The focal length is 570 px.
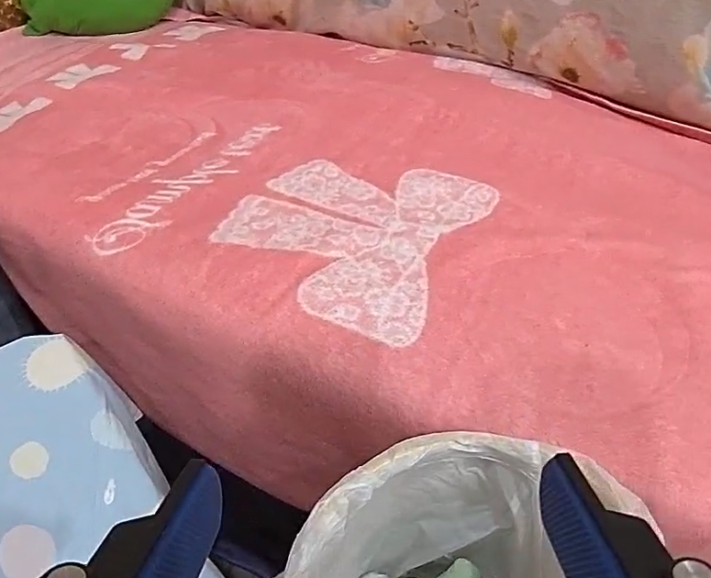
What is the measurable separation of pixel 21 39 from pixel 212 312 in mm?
895

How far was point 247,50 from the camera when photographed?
0.896 meters

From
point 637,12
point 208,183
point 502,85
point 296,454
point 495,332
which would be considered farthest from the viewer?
point 502,85

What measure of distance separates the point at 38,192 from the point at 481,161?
515 millimetres

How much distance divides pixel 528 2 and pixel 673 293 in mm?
547

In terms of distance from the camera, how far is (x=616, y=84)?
31.98 inches

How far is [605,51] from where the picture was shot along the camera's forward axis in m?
0.784

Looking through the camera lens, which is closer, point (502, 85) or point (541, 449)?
point (541, 449)

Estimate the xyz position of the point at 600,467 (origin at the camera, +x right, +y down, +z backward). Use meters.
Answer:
(0.173, 0.126, -0.359)

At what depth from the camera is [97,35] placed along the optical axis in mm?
981

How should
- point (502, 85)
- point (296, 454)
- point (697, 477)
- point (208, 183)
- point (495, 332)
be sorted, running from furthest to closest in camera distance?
1. point (502, 85)
2. point (208, 183)
3. point (296, 454)
4. point (495, 332)
5. point (697, 477)

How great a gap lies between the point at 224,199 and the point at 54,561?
0.375m

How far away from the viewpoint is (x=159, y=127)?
2.220 ft

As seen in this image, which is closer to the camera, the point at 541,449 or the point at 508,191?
the point at 541,449

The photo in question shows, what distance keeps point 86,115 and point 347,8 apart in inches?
20.13

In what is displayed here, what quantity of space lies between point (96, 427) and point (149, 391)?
15.7 cm

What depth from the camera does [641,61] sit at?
761 millimetres

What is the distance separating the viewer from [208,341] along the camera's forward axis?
457 millimetres

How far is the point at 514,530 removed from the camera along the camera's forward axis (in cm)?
41.6

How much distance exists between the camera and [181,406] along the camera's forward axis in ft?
1.766

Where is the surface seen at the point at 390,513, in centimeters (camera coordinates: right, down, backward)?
(2.5, 16.7, -39.8)

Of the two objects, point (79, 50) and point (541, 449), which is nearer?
point (541, 449)

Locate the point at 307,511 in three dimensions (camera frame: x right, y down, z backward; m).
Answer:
(-0.050, 0.227, -0.546)
